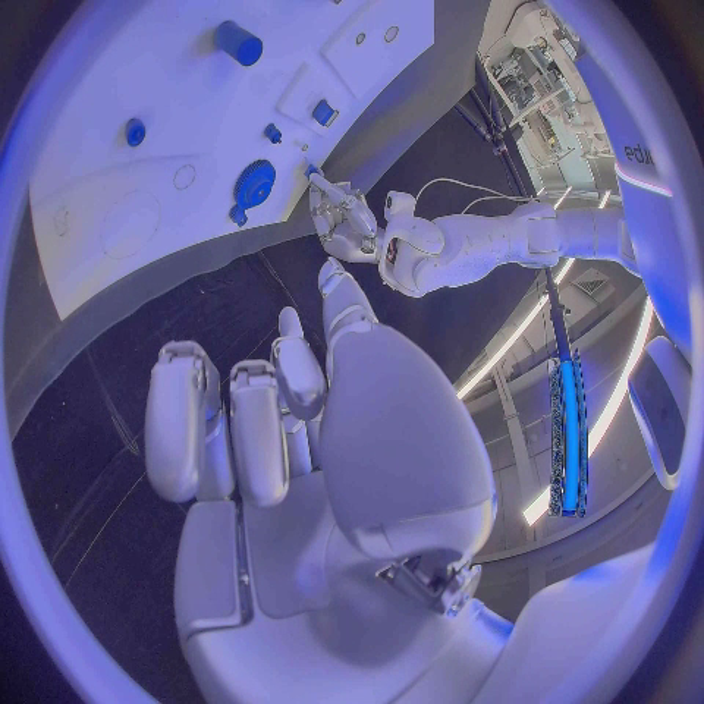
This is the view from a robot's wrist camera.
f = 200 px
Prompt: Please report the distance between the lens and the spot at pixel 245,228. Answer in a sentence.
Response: The camera sees the spot at pixel 245,228 at a depth of 281 mm.

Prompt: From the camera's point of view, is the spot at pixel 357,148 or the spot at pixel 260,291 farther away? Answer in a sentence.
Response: For the spot at pixel 260,291 versus the spot at pixel 357,148, the deeper object is the spot at pixel 260,291.

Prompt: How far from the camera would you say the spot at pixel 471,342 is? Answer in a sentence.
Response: The z-distance from the camera to the spot at pixel 471,342 is 1137 mm.

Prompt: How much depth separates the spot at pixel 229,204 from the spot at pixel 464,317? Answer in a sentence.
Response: The camera's distance to the spot at pixel 464,317 is greater than its distance to the spot at pixel 229,204 by 855 mm.

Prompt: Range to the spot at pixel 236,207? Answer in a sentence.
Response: By my estimate, the spot at pixel 236,207 is 215 mm from the camera.

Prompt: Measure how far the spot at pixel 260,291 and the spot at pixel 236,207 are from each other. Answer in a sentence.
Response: Measured in 3D, the distance from the spot at pixel 260,291 to the spot at pixel 236,207 is 629 mm.

